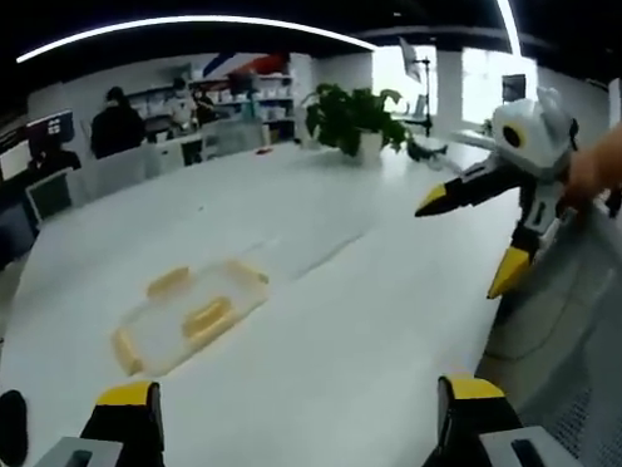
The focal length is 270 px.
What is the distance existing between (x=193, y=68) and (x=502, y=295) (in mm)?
5741

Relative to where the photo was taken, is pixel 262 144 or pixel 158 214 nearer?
pixel 158 214

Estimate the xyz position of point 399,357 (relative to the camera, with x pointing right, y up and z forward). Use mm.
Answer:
(84, -113, 221)

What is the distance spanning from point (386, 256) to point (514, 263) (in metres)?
0.210

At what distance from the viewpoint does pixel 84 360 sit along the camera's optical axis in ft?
0.635

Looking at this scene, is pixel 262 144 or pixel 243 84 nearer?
pixel 262 144

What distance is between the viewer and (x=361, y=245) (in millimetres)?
403

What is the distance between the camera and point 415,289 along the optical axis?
0.307m

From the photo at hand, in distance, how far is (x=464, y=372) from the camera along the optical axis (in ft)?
0.637

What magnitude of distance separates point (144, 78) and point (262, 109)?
249.1 centimetres

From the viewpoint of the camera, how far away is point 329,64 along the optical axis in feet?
17.708

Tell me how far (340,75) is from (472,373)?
6.403 meters

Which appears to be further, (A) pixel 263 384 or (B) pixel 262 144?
(B) pixel 262 144

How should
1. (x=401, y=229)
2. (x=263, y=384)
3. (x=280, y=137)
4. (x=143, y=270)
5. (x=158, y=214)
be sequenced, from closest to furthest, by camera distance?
(x=263, y=384) < (x=143, y=270) < (x=401, y=229) < (x=158, y=214) < (x=280, y=137)

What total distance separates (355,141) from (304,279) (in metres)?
0.628

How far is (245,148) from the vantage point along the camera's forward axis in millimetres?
2591

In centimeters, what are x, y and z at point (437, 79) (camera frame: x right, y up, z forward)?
(255.8, 317.6, 432.4)

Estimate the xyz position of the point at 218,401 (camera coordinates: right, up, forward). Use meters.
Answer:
(-0.077, -0.139, 0.181)

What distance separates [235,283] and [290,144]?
1129 millimetres

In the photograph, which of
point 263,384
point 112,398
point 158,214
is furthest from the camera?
point 158,214

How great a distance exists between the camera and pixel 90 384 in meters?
0.170

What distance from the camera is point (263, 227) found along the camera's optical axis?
0.466 metres

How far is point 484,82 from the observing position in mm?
3657
